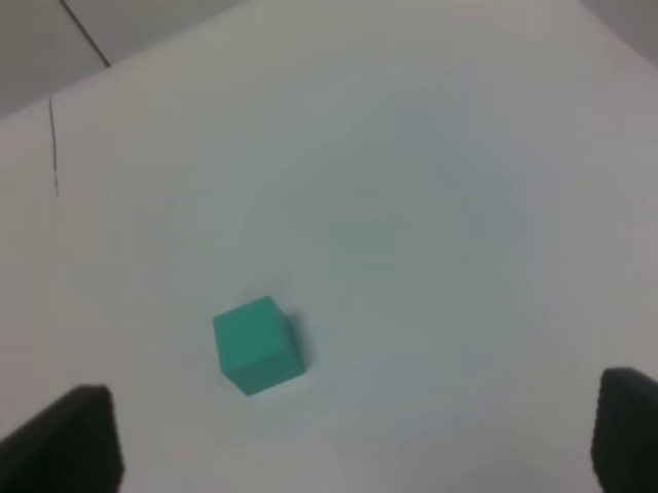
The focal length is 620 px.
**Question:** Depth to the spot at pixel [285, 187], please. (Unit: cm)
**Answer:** 51.1 centimetres

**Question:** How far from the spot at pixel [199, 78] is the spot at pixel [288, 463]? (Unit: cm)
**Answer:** 40.6 centimetres

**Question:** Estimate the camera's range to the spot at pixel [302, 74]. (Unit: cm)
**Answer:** 59.4 centimetres

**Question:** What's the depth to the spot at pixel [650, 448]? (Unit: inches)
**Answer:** 3.9 inches

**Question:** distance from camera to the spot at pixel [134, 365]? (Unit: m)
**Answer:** 0.440 metres

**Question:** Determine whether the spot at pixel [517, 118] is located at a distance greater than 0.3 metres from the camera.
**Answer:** yes

